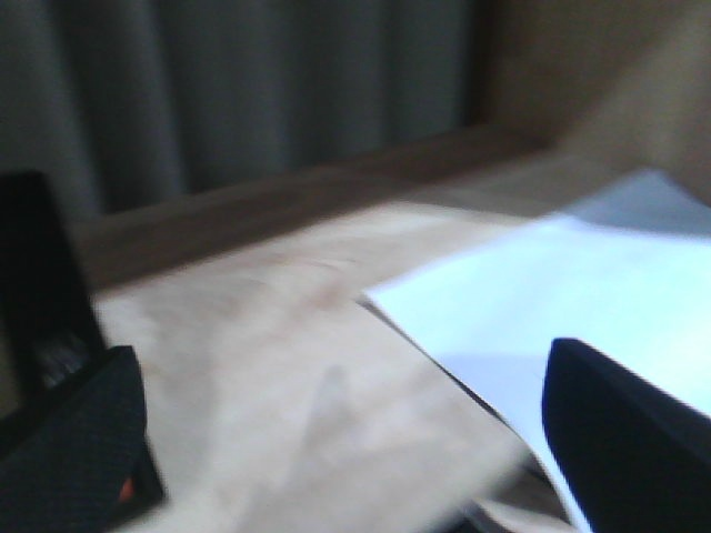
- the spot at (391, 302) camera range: 31.6 cm
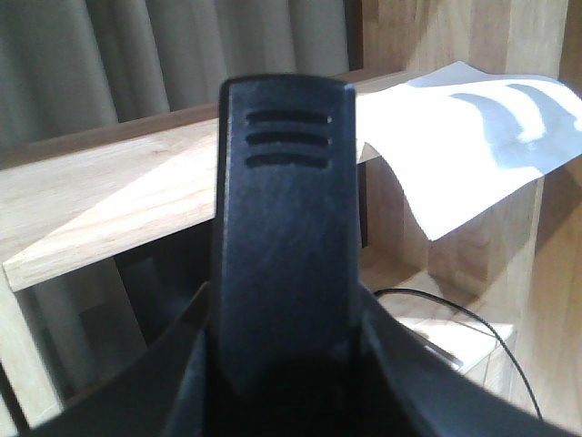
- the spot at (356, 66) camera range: 78.5 cm
